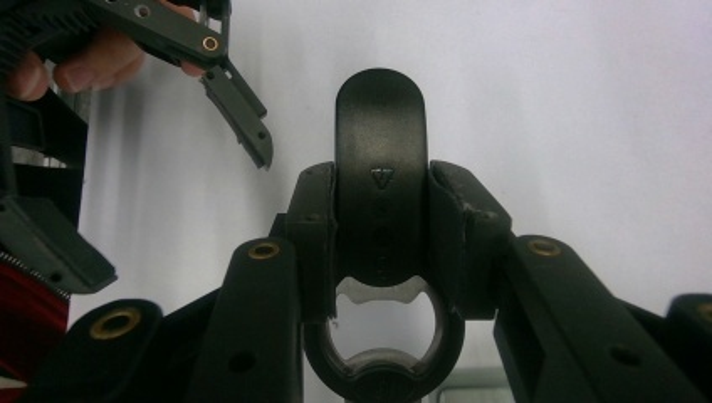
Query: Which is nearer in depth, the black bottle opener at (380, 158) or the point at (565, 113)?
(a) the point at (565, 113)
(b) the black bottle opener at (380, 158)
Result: (b) the black bottle opener at (380, 158)
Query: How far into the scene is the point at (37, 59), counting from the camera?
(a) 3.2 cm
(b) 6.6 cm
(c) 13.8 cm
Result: (c) 13.8 cm
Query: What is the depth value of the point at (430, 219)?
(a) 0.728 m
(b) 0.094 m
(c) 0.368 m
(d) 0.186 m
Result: (b) 0.094 m
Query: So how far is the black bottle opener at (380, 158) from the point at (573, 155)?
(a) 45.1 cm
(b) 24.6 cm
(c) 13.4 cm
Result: (c) 13.4 cm
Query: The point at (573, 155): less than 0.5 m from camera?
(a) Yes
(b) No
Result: (a) Yes
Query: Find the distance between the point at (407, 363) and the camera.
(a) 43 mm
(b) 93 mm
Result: (b) 93 mm
